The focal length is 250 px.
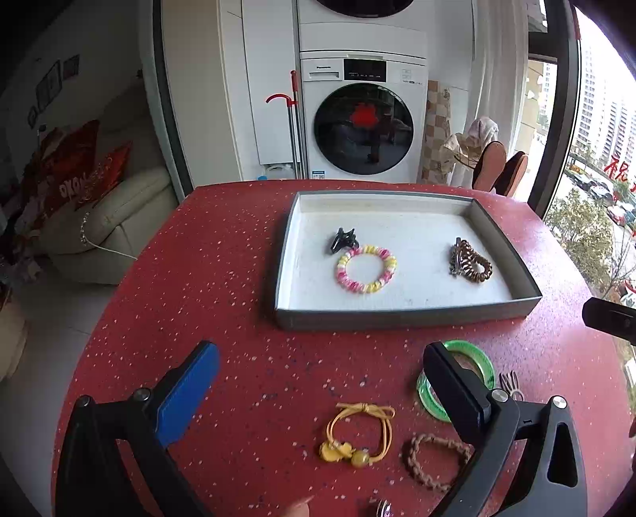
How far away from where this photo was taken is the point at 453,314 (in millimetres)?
202

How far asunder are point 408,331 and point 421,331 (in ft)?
0.04

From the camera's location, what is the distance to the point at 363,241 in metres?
0.31

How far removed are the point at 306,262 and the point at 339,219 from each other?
98 mm

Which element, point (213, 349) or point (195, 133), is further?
point (195, 133)

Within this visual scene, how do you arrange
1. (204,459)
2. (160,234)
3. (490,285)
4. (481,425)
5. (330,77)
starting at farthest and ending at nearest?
(330,77)
(160,234)
(490,285)
(204,459)
(481,425)

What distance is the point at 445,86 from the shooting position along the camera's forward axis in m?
0.87

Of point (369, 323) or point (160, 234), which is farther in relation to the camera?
point (160, 234)

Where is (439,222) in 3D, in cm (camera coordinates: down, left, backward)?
(-7.4, -18.1, -33.7)

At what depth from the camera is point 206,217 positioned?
0.38m

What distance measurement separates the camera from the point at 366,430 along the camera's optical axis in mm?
159

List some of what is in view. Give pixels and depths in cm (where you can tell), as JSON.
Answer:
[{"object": "washing machine", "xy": [363, 119], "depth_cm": 99.8}, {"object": "grey tray", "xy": [401, 316], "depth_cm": 20.1}, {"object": "cream sofa", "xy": [107, 222]}, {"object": "green bangle", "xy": [477, 362]}, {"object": "pink-yellow coil hair tie", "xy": [366, 268]}, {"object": "brown coil tie", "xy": [473, 262]}]

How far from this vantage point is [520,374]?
169 mm

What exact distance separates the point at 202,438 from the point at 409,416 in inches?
6.75

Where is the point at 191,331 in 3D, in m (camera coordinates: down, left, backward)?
(0.063, 0.136, -0.227)

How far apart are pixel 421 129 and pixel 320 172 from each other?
23.16 inches

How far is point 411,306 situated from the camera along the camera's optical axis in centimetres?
23.6

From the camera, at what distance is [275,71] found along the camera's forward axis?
861mm
